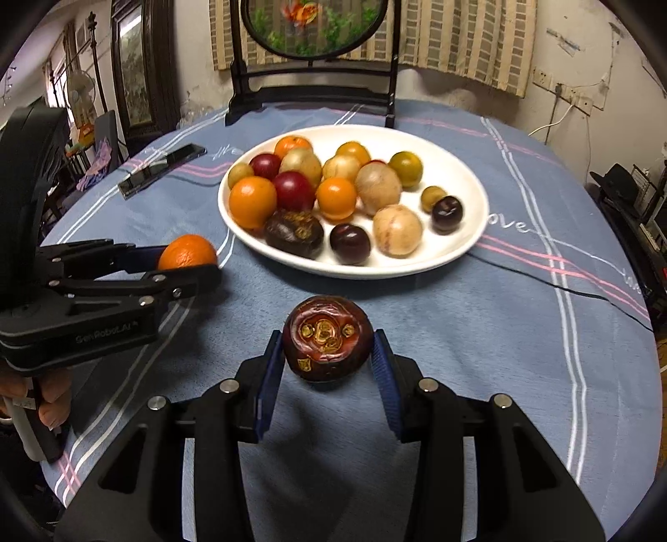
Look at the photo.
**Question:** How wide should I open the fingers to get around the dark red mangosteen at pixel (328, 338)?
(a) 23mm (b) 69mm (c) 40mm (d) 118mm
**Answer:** c

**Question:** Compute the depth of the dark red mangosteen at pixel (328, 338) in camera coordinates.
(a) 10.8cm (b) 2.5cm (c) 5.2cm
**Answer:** a

